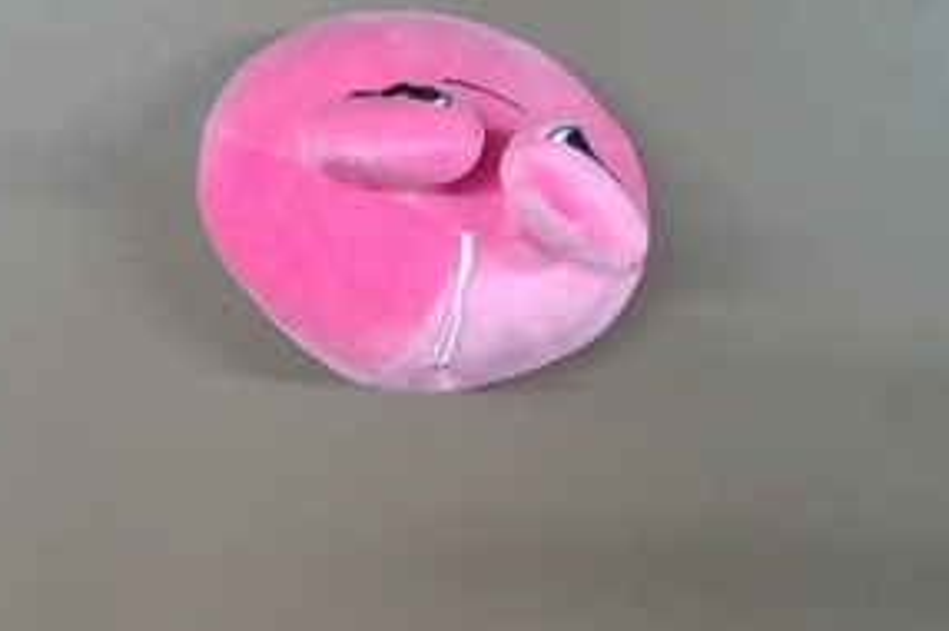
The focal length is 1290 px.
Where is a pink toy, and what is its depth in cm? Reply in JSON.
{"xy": [423, 204], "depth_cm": 46.1}
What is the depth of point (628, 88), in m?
0.582
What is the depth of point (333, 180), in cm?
46.9
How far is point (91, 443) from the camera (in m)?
0.633
